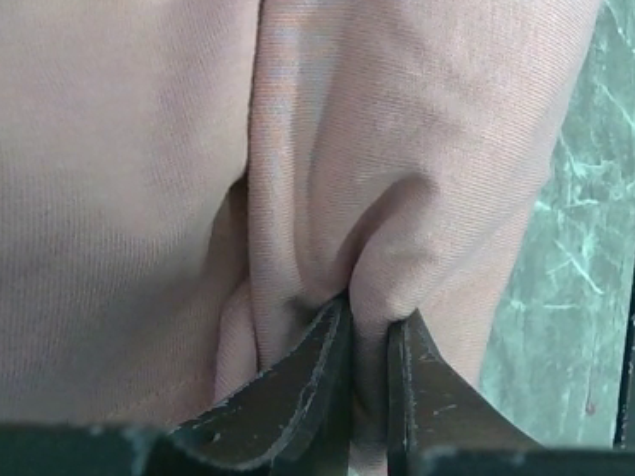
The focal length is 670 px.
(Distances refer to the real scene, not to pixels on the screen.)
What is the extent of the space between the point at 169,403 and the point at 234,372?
1.4 centimetres

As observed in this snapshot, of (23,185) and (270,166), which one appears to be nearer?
(23,185)

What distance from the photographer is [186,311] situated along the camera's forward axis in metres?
0.141

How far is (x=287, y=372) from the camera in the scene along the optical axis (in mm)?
102

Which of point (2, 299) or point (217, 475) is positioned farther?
point (2, 299)

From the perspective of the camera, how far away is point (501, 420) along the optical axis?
82mm

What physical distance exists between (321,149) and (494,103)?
0.114 feet

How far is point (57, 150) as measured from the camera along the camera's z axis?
11.2 centimetres

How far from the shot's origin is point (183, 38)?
126 mm

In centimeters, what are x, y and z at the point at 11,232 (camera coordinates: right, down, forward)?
(-4.7, -0.1, 11.0)

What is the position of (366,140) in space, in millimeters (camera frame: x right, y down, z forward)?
(9, -19, 127)

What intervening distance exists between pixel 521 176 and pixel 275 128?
0.051m

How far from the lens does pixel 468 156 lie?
4.96 inches

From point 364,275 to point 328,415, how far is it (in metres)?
0.047

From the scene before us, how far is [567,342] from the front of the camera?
26.1 cm

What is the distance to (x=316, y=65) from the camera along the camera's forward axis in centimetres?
13.1

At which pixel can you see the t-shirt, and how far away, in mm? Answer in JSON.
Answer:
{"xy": [439, 81], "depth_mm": 123}
